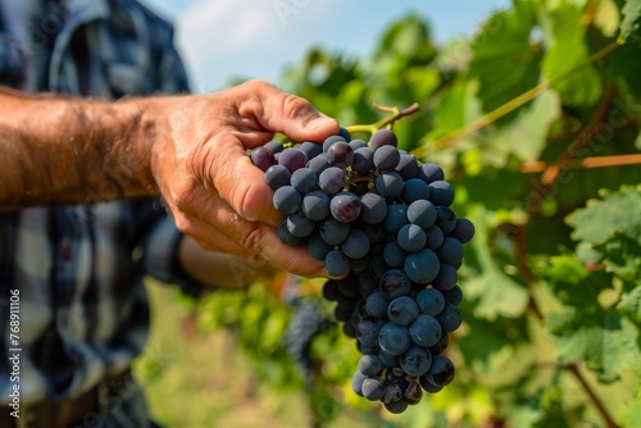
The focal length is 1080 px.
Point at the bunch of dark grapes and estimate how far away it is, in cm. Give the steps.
Pixel: (377, 254)
Opposite edges: (328, 139), (433, 392)
Span in the image = sqrt((433 - 328)^2 + (392 - 139)^2) = 274 px
Physical span: about 16.0 cm
Distance from the camera = focal length * physical span / span in the image = 1080 * 16.0 / 274 = 63.1 cm
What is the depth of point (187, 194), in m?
0.678
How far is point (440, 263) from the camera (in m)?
0.629
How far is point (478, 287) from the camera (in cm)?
93.7
